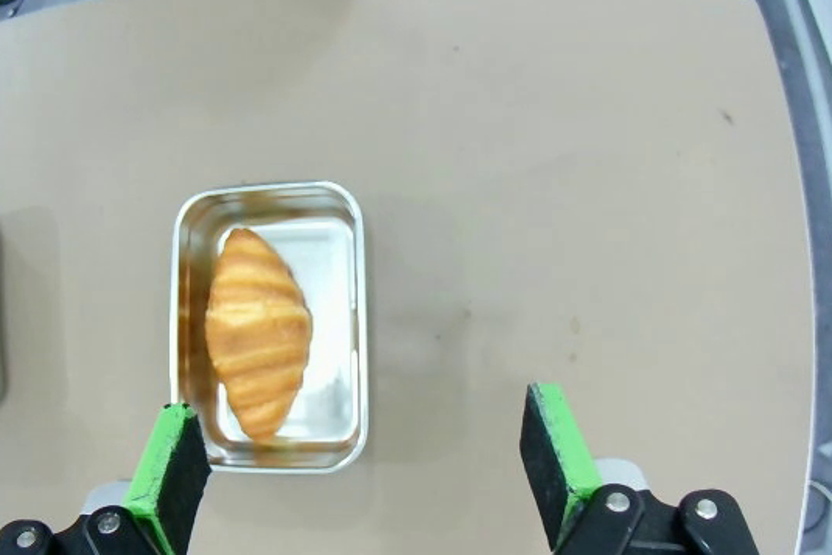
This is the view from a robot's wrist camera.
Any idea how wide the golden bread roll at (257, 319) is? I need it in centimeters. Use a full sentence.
The width of the golden bread roll at (257, 319) is 6.8 cm.

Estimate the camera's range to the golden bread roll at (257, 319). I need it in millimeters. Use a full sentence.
The range from the camera to the golden bread roll at (257, 319) is 357 mm.

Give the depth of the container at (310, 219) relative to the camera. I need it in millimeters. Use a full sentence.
The camera sees the container at (310, 219) at a depth of 405 mm.

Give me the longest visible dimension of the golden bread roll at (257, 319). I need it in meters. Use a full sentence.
Judging from the image, the golden bread roll at (257, 319) is about 0.140 m long.

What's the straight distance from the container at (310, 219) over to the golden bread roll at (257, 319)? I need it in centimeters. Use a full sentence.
The container at (310, 219) and the golden bread roll at (257, 319) are 8.8 cm apart.

